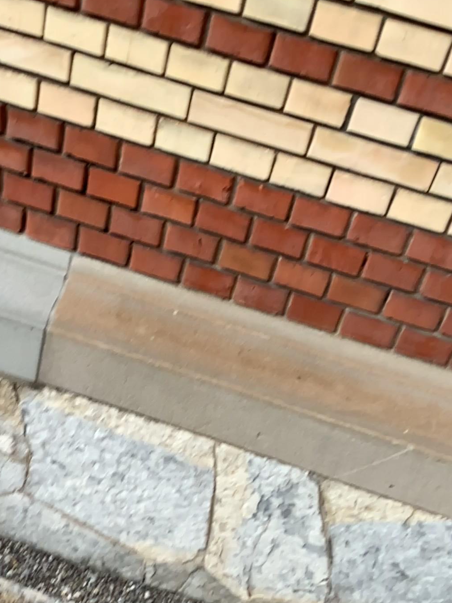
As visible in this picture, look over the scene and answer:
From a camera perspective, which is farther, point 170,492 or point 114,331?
point 170,492

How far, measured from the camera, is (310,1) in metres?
1.29

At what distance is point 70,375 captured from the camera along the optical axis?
162 centimetres

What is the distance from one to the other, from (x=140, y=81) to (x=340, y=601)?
4.43 ft

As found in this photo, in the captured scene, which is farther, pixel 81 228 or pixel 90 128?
pixel 81 228

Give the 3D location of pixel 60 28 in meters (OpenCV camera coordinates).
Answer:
(-0.33, -0.54, 1.39)

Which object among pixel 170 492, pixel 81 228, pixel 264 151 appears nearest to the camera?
pixel 264 151

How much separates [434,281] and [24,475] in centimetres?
112

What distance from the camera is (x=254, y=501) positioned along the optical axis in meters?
1.69

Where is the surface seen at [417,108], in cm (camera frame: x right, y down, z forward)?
(36, -36, 133)

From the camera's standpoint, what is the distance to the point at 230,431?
63.3 inches

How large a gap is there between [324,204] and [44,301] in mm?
668

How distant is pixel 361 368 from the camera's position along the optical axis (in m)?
1.58

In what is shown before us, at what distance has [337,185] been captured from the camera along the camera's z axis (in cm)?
142

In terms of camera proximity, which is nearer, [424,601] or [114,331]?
[114,331]

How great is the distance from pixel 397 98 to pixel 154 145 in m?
0.49

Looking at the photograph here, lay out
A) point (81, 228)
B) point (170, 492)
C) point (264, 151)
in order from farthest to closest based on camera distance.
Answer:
point (170, 492) > point (81, 228) > point (264, 151)

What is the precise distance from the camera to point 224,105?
140 centimetres

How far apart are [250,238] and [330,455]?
52 centimetres

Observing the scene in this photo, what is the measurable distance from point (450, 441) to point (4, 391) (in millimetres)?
1052

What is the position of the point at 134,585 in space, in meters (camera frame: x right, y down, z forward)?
(-0.25, 0.76, 1.86)

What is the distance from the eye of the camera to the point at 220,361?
1.57 m

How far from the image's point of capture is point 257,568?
1792 millimetres
